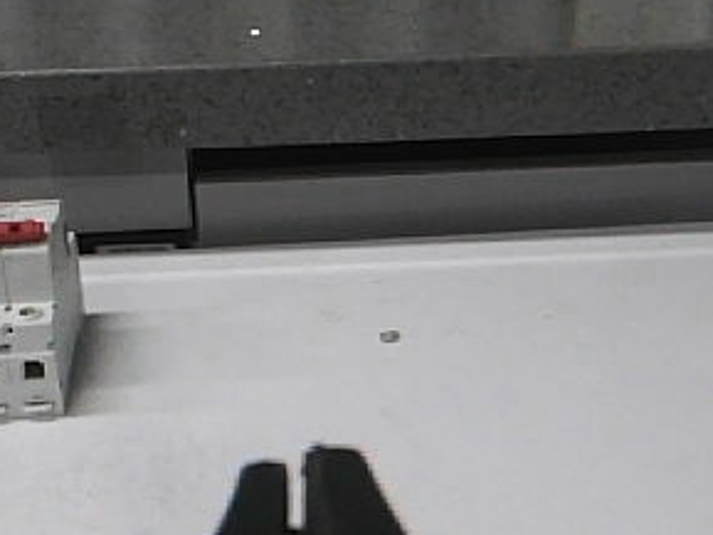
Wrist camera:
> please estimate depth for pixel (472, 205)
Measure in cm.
about 58.7cm
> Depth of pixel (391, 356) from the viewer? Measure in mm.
about 494mm
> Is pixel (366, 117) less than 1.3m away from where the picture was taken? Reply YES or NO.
YES
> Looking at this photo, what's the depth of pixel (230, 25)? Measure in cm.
about 59.0cm
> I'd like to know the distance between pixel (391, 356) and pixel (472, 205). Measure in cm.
about 12.2cm
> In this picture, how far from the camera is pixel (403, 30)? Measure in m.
about 0.577m
